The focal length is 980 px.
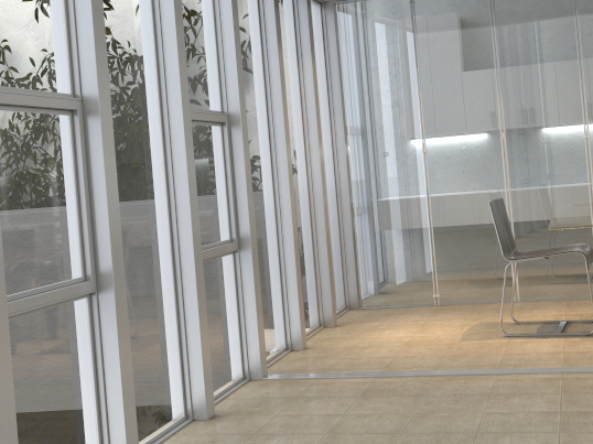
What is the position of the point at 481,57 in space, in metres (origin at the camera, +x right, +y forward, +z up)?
(1.55, 8.15, 1.38)

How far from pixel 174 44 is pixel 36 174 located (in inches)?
55.7

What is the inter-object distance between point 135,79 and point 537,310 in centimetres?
424

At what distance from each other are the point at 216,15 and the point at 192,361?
2.11 metres

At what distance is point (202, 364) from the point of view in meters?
5.04

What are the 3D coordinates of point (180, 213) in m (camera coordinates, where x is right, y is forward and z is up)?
(-0.60, 5.02, 0.05)

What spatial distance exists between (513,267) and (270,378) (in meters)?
3.08

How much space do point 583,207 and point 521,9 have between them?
1.71m

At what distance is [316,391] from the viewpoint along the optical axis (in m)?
5.50

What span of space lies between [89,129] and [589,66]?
5.05m

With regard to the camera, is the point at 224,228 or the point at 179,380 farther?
the point at 224,228

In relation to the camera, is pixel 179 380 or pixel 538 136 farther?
pixel 538 136

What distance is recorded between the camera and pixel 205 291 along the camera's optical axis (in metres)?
5.44

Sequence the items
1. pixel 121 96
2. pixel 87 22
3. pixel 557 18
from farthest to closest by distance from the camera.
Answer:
pixel 557 18
pixel 121 96
pixel 87 22

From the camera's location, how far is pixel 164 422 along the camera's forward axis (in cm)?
483

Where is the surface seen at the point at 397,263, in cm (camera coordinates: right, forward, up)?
(87, 846, -36)

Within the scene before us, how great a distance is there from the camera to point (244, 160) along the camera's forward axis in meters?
5.87

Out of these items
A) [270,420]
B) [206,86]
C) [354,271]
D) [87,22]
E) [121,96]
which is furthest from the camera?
[354,271]

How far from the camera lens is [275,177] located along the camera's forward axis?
6.76 meters

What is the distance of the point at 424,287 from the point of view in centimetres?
838

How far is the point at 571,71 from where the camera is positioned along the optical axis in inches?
312

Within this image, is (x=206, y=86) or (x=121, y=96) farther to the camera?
(x=206, y=86)

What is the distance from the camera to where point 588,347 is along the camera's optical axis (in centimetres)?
609
